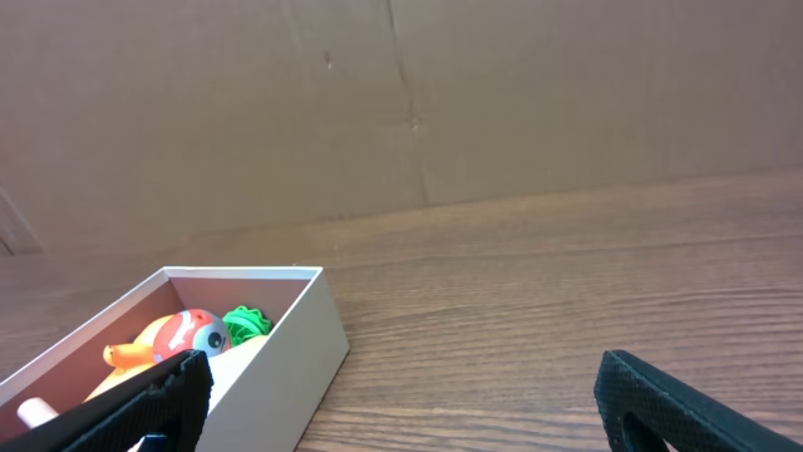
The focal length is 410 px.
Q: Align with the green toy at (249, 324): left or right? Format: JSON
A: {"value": "left"}
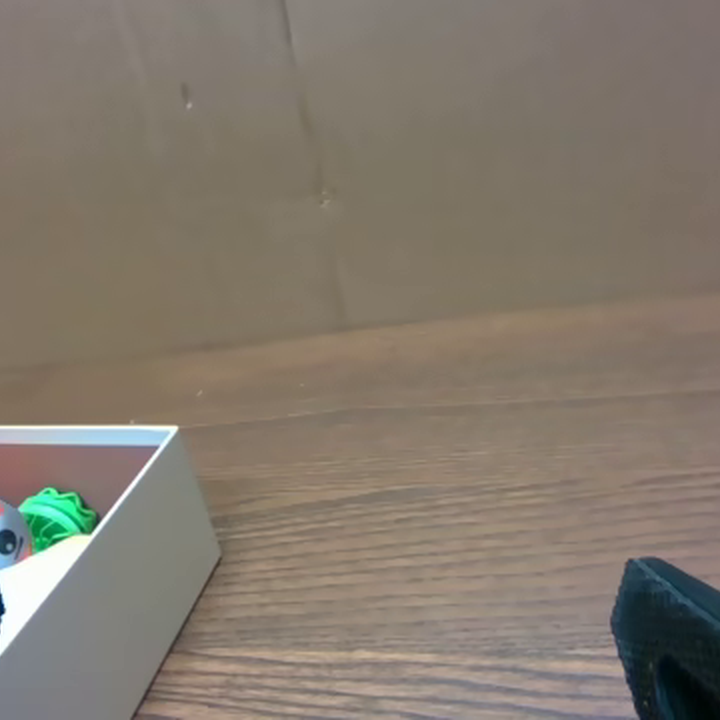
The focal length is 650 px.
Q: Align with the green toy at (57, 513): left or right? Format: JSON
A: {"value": "left"}
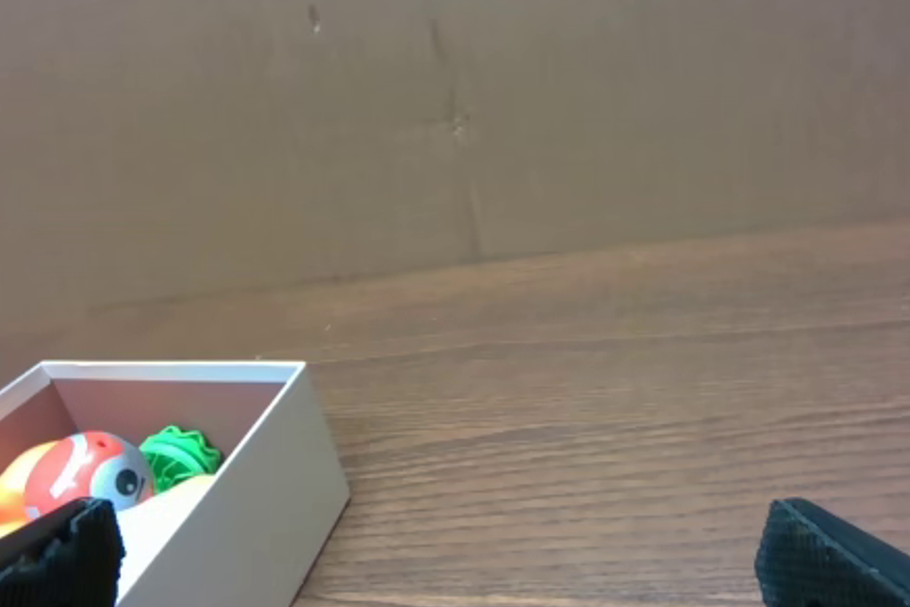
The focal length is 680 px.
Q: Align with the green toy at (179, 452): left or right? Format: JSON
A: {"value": "left"}
